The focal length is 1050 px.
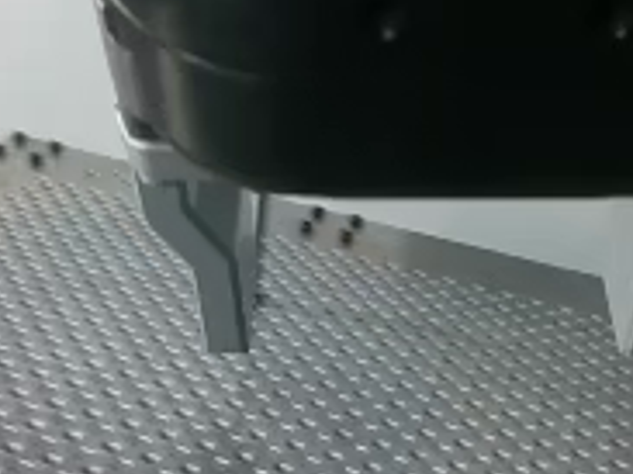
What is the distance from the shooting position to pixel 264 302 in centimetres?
65.0

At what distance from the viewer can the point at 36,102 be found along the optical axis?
4.461 feet

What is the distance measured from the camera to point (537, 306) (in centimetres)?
69.5

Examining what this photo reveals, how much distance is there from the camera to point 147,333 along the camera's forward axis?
0.600 meters

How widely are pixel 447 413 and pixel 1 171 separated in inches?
15.39

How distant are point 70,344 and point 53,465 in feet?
0.339

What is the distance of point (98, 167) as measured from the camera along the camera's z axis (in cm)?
80.2

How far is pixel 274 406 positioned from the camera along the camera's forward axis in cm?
55.3

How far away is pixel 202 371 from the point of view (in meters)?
0.573

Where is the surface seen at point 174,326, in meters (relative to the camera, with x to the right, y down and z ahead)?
(-0.082, 0.052, 0.611)

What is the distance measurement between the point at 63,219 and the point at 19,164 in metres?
0.096

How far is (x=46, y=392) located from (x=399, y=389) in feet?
0.618

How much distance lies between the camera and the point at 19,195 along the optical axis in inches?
29.06

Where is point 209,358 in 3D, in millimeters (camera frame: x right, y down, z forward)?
(-60, 68, 585)

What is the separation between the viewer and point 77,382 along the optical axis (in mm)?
550

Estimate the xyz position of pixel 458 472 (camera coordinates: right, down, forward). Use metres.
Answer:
(0.071, 0.118, 0.521)

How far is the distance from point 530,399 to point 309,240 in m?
0.217
